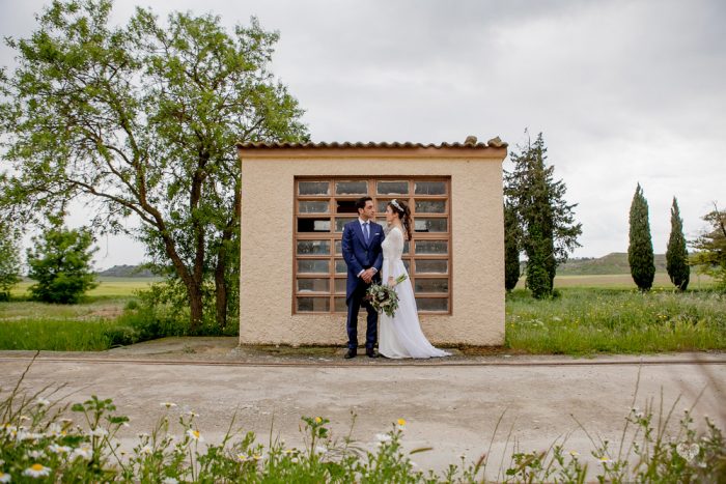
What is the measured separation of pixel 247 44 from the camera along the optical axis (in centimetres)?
982

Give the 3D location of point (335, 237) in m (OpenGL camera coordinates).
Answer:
(-0.40, 0.06, -7.43)

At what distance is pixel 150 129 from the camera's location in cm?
914

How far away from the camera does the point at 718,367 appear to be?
217 inches

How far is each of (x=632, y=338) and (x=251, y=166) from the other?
18.6ft

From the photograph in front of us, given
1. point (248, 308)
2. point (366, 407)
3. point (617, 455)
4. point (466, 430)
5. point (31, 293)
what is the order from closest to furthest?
point (617, 455)
point (466, 430)
point (366, 407)
point (248, 308)
point (31, 293)

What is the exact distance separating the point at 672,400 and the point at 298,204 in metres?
5.13

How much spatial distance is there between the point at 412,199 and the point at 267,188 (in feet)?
6.82

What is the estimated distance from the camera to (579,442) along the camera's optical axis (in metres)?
3.07

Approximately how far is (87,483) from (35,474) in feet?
1.63

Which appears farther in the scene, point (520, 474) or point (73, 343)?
point (73, 343)

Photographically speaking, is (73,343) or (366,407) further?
(73,343)

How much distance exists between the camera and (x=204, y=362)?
19.6ft

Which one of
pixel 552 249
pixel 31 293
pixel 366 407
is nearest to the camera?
pixel 366 407

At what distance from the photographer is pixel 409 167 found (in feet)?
24.0

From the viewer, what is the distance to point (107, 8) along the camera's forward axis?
364 inches

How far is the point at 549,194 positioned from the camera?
25.9 metres

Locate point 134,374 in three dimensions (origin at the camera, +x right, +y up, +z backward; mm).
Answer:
(-2308, -1340, -5191)

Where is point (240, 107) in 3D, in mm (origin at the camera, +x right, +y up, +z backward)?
(-2290, 2512, -9586)

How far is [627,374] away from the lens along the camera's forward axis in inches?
200

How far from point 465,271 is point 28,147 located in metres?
7.42

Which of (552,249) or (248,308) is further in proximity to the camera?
(552,249)

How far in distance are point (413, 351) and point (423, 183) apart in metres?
2.43
